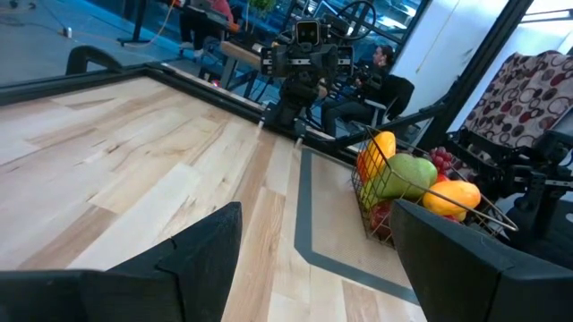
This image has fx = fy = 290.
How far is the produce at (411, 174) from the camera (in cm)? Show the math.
Actual span ≈ 10.9 cm
Edge pixels: (377, 176), (436, 174)
Span in the image = sqrt((436 - 377)^2 + (176 - 174)^2) = 59 px
Depth = focal length * actual span / span in the image = 290 * 10.9 / 59 = 53.6 cm
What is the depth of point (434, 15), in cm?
390.3
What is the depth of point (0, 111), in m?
0.368
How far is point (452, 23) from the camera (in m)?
3.928
